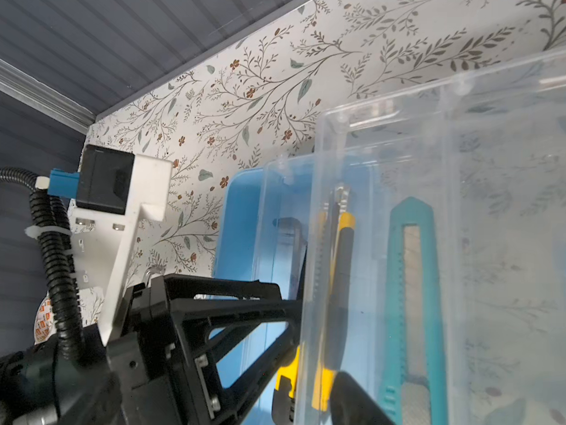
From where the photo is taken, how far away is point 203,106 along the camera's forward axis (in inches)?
20.29

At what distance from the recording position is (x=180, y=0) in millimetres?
493

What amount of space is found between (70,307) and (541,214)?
0.323 m

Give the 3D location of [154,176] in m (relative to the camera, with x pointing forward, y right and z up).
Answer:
(0.150, -0.067, 0.017)

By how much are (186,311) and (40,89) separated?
0.825 m

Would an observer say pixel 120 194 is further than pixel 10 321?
No

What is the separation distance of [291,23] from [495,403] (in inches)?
18.00

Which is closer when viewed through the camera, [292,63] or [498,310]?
[498,310]

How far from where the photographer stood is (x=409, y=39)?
362 mm

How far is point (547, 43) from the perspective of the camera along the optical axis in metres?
0.301

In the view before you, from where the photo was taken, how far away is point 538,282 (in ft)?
0.847

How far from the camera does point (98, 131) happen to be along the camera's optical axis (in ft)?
2.307

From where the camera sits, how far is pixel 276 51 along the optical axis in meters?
0.461

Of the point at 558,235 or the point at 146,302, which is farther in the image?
the point at 558,235

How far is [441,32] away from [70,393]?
1.366ft

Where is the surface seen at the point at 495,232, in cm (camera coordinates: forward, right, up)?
(27.8, 16.1, -1.5)

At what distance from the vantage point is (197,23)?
53.4 centimetres
